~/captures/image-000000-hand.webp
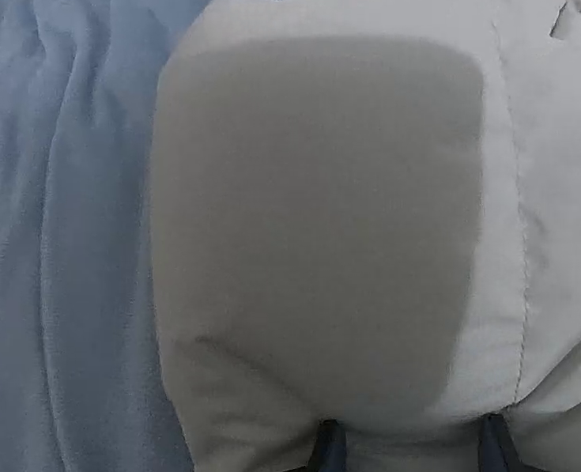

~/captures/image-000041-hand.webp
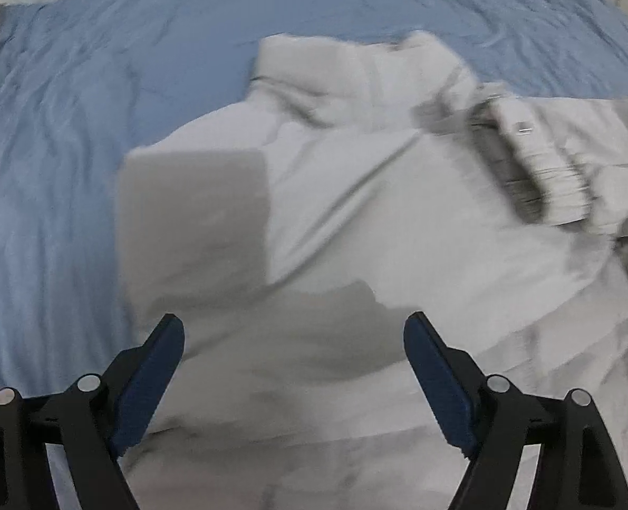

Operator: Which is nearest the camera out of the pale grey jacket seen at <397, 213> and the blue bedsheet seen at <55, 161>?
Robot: the pale grey jacket
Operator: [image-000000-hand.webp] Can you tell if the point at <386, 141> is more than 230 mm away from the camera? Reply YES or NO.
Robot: NO
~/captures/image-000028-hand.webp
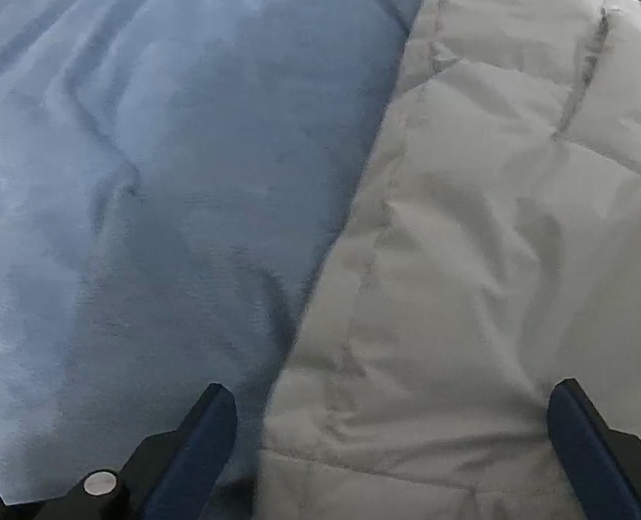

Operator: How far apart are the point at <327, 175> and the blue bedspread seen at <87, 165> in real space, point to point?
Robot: around 108 mm
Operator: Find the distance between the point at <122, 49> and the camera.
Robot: around 231 mm
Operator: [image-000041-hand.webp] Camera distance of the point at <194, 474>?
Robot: around 160 mm
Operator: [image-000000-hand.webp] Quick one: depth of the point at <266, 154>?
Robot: around 95 mm
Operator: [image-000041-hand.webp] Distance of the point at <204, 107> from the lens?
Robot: around 299 mm
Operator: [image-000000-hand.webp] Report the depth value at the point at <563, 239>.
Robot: around 91 mm
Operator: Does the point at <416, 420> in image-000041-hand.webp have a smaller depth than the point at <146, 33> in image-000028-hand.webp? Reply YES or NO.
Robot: YES
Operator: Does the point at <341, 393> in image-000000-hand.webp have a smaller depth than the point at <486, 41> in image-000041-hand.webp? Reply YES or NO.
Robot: YES
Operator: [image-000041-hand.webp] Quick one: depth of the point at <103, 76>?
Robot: around 328 mm
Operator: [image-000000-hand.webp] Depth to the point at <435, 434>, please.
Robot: around 97 mm
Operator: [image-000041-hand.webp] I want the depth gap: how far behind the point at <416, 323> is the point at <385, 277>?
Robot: around 91 mm
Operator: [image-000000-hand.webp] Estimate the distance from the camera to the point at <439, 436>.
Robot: around 97 mm
